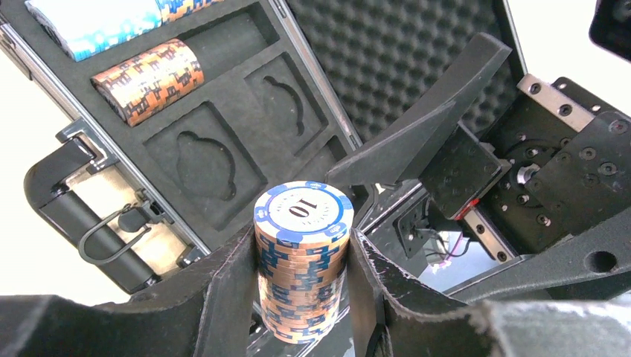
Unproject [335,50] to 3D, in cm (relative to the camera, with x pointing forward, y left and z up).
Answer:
(36.3, -1.8, 14.6)

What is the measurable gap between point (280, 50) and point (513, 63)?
0.883 ft

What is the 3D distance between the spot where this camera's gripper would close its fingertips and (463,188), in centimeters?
11.2

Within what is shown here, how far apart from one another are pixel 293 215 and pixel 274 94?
242 mm

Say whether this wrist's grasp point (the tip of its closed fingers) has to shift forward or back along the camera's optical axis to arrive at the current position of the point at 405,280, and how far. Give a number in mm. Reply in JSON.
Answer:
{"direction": "back", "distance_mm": 63}

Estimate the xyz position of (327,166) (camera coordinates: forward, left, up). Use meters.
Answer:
(0.380, -0.010, 0.015)

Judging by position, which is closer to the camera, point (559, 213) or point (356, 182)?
point (559, 213)

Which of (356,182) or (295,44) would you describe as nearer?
(356,182)

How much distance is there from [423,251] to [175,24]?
1.599ft

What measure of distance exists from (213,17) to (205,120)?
9.0 cm

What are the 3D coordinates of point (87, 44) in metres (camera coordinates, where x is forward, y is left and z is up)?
(0.207, 0.152, 0.089)

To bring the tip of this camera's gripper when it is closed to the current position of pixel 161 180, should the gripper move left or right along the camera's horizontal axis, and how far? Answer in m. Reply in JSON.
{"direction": "left", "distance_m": 0.111}

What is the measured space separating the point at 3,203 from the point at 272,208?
0.22 meters

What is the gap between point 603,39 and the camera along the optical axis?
0.14m

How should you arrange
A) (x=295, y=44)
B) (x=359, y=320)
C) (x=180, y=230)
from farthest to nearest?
(x=295, y=44)
(x=180, y=230)
(x=359, y=320)

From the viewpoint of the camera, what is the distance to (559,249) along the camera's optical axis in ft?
0.42

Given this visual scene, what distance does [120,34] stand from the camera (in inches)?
8.71

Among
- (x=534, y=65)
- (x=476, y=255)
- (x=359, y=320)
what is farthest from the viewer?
(x=476, y=255)

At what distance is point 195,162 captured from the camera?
0.28 meters

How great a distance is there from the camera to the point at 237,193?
0.29m

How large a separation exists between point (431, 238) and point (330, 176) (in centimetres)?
43.1

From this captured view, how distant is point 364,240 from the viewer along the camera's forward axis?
0.13 m

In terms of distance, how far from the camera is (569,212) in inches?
6.14

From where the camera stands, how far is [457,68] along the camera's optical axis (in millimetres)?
185

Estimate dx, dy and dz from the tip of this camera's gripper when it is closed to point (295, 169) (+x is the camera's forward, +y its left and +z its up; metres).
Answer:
(0.174, 0.017, 0.034)

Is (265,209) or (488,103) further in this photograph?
(488,103)

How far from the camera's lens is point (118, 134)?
22.3 centimetres
